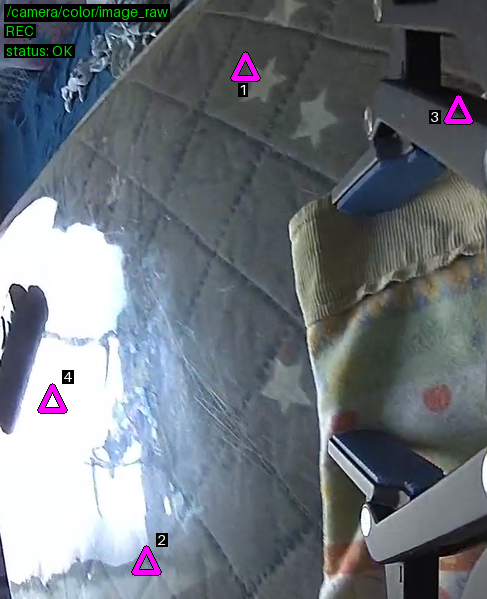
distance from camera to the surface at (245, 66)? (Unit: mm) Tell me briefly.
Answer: Estimated at 225 mm.
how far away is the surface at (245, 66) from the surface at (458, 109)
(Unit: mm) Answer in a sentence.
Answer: The distance is about 179 mm.
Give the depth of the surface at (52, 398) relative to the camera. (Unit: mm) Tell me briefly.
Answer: Close to 367 mm.
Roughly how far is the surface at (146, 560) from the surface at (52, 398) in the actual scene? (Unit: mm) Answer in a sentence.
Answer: I get 156 mm.
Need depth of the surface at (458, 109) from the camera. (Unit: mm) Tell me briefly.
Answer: Looks like 67 mm.
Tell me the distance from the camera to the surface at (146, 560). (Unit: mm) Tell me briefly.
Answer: About 261 mm.
